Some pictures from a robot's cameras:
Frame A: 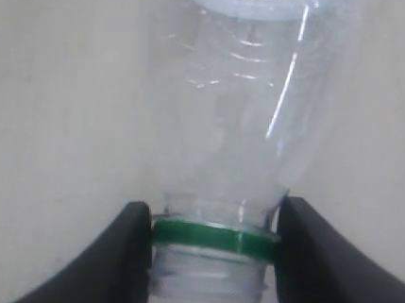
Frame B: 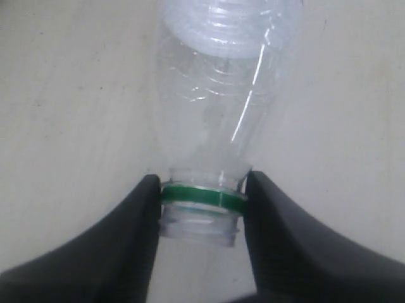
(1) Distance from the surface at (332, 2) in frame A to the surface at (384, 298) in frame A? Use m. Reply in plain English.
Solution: Just about 0.131 m.
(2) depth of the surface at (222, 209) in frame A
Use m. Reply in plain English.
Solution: 0.117 m, roughly.
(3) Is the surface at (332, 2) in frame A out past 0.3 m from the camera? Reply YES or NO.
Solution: NO
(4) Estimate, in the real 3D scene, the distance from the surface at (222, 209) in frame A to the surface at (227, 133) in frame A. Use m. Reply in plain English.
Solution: ~0.051 m
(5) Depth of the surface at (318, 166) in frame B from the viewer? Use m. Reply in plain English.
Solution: I'd estimate 0.165 m.
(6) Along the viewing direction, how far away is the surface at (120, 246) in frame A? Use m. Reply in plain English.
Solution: Depth: 0.098 m.
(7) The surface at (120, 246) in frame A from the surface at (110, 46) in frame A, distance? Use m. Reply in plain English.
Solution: Around 0.107 m.
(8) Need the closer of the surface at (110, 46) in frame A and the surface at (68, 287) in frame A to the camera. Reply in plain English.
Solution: Closer: the surface at (68, 287) in frame A
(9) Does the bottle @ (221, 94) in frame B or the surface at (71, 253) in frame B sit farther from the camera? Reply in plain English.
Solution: The bottle @ (221, 94) in frame B, it's more distant.
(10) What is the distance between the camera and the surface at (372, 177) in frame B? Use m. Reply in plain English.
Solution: Roughly 0.161 m.
